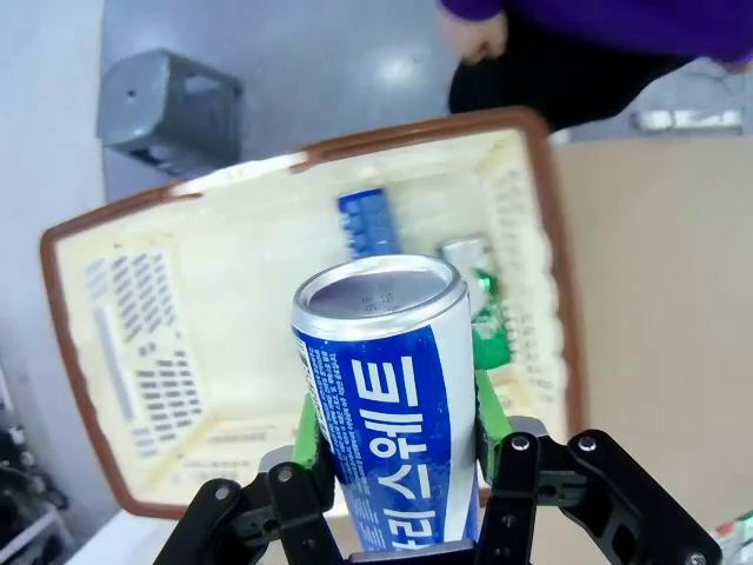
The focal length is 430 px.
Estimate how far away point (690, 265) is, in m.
0.408
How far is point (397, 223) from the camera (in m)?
0.438
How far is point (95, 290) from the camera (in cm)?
32.5
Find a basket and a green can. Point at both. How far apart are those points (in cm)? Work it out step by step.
Basket: pixel (171, 281), depth ≈ 45.6 cm
Green can: pixel (468, 252), depth ≈ 39.1 cm
Difference across the image ≈ 32.5 cm
Depth difference = 45.6 - 39.1 = 6.5 cm
Straight-line distance = sqrt(difference across the image^2 + depth difference^2) = sqrt(32.5^2 + 6.5^2) = 33.1 cm
